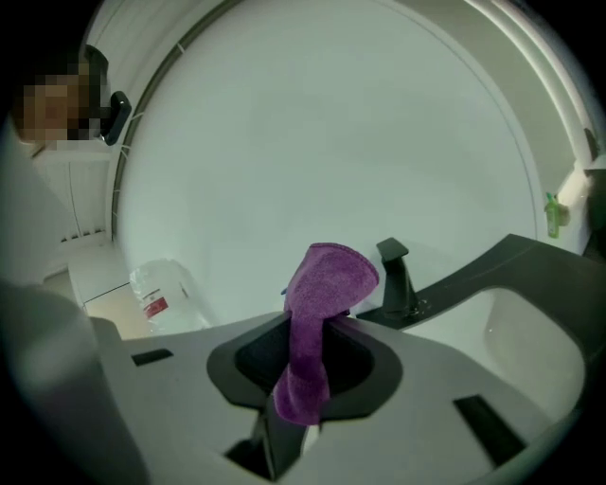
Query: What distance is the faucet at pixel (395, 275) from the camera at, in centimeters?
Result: 25.8 centimeters
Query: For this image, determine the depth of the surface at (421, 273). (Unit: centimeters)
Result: 32.2 centimeters
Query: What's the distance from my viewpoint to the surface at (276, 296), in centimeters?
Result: 47.2 centimeters
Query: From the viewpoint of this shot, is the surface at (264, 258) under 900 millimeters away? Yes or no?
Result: yes
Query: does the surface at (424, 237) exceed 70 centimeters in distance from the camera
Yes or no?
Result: no
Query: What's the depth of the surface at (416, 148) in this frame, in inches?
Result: 10.4 inches
